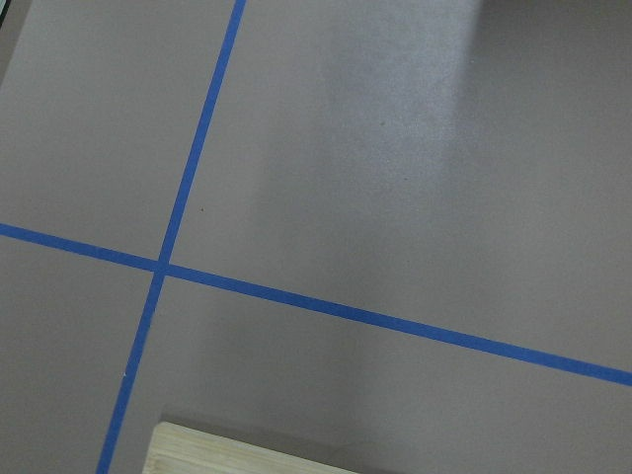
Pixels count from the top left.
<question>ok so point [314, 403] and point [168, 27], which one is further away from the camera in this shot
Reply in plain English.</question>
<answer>It would be point [168, 27].</answer>
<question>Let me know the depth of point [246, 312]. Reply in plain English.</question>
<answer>It's roughly 0.383 m from the lens.</answer>
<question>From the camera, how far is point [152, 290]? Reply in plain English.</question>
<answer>Depth: 0.391 m.</answer>
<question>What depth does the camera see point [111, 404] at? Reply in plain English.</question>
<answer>Maybe 0.378 m.</answer>
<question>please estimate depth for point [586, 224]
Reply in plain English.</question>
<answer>Depth: 0.375 m.</answer>
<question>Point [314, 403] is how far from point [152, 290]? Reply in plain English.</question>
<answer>My estimate is 0.166 m.</answer>
